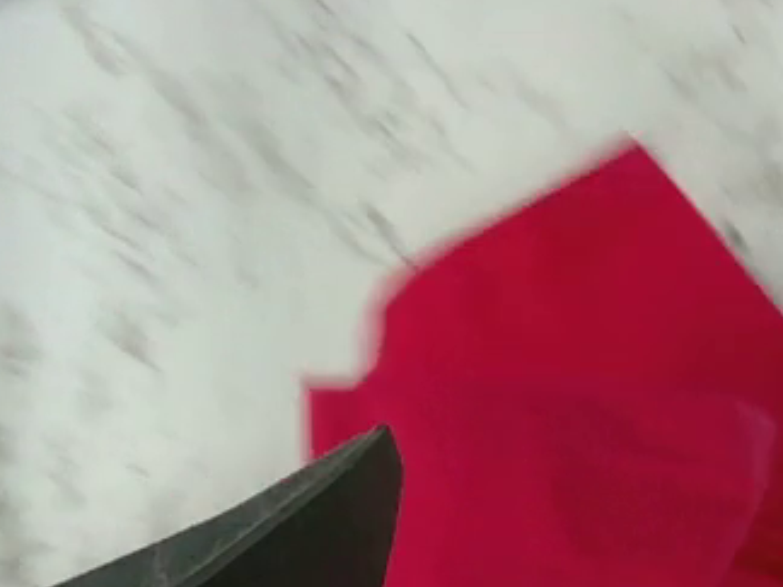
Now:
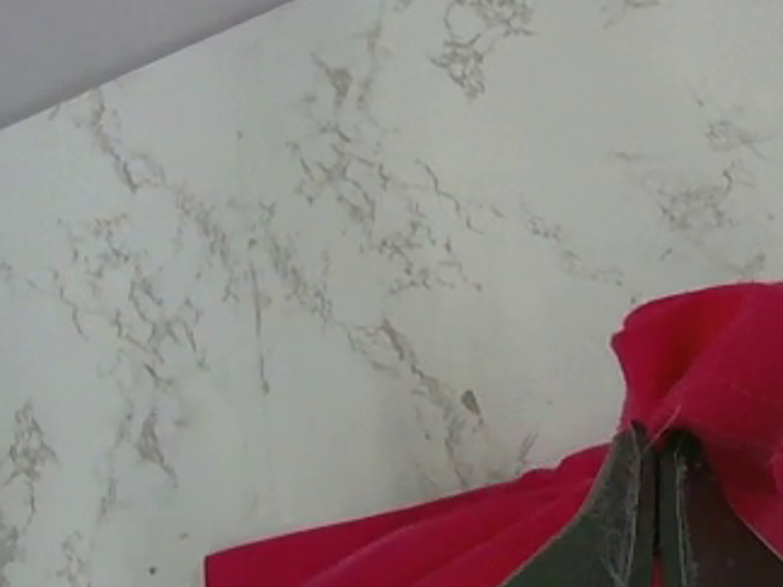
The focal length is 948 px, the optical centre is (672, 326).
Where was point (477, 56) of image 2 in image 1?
out of view
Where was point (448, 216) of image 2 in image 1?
[435, 89]
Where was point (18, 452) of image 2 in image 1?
[5, 350]
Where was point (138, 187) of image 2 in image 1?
[116, 70]
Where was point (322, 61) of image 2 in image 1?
out of view
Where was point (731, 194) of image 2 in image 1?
[741, 55]
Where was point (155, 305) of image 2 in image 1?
[136, 195]
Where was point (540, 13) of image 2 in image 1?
out of view
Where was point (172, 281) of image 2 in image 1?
[153, 169]
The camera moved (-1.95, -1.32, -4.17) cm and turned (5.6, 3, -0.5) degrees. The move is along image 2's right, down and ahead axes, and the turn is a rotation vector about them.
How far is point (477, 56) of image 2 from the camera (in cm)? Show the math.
Same point in image 1: out of view, so can't triangulate
Depth ~ 55.0 cm
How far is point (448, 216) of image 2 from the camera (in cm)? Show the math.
Same point in image 1: (435, 89)
Lens distortion: small
Corrected for the turn = (435, 89) rotated by (-5.6, -3, 0.5) degrees = (388, 180)
Shift in x = 388 - 448 = -60 px
Pixels from centre = 388 - 672 = -284 px
Depth = (focal length * move right - pixels from centre * move ahead) / shift = (948 * (-1.95) - (-284) * (-4.17)) / (-60) = (-1848.6 - 1184.28) / (-60) = -3032.88 / (-60) = 50.5 cm
